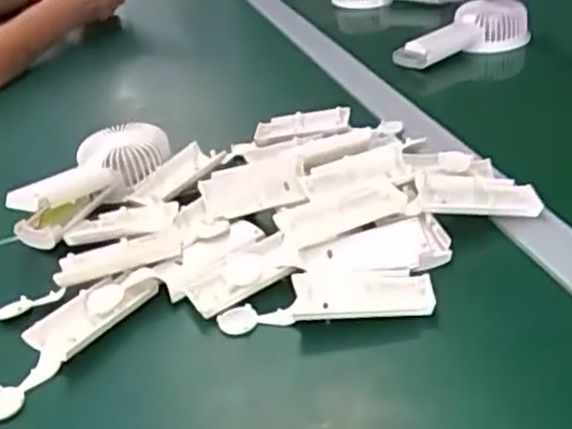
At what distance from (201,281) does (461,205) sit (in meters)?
0.191

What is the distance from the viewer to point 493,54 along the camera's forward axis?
2.648 feet

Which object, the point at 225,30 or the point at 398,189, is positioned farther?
the point at 225,30

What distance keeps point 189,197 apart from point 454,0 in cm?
51.4

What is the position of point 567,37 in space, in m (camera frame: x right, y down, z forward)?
(0.306, -0.192, 0.800)

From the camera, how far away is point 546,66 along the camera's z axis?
2.774ft

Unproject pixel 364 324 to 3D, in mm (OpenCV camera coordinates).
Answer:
(49, 69, 461)

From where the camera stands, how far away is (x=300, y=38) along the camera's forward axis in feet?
3.365

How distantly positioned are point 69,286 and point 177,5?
70.9 cm

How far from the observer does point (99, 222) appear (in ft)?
1.946

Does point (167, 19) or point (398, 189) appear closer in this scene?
point (398, 189)

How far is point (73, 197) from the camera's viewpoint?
24.00 inches

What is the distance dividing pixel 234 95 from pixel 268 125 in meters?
0.349

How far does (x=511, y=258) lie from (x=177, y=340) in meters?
0.228

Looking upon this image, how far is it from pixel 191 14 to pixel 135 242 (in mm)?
663

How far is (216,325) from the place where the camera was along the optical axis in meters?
0.482

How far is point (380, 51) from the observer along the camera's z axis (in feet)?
3.589

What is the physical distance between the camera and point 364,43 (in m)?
1.087

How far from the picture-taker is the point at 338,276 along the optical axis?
1.601 ft

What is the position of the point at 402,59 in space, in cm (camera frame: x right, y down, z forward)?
(12.7, -17.0, 80.9)

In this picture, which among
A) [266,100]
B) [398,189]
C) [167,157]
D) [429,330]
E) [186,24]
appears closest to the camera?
[429,330]

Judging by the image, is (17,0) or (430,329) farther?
(17,0)

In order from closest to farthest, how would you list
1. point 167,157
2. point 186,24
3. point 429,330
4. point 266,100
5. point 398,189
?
point 429,330 < point 398,189 < point 167,157 < point 266,100 < point 186,24
